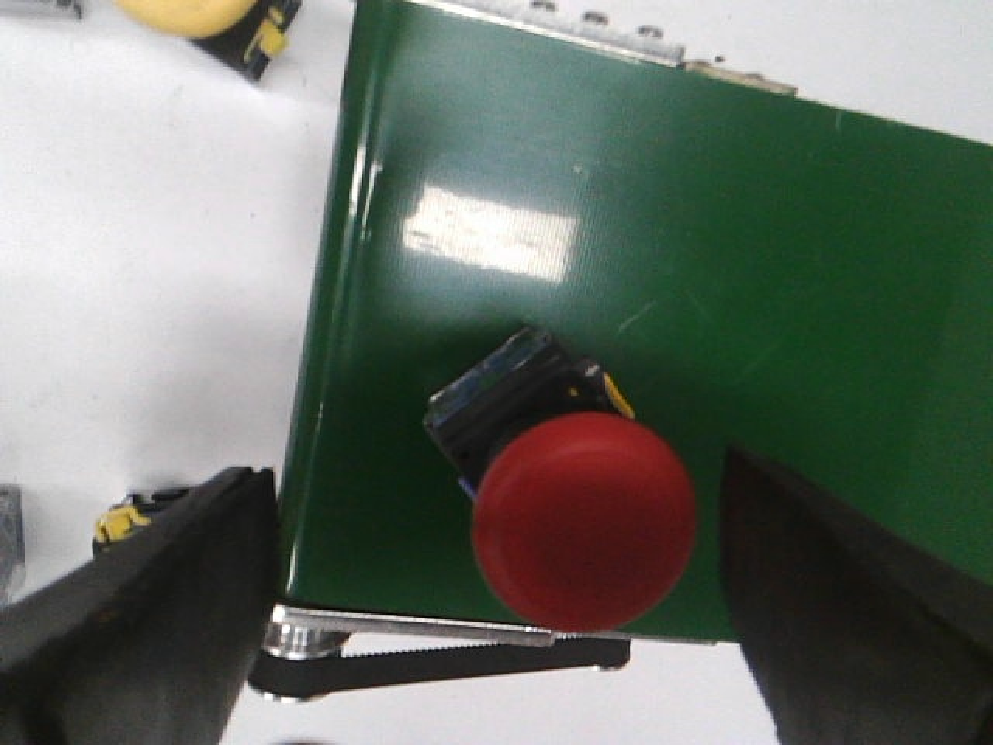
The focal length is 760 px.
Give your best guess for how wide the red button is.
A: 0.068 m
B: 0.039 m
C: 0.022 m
B: 0.039 m
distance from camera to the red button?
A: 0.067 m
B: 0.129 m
B: 0.129 m
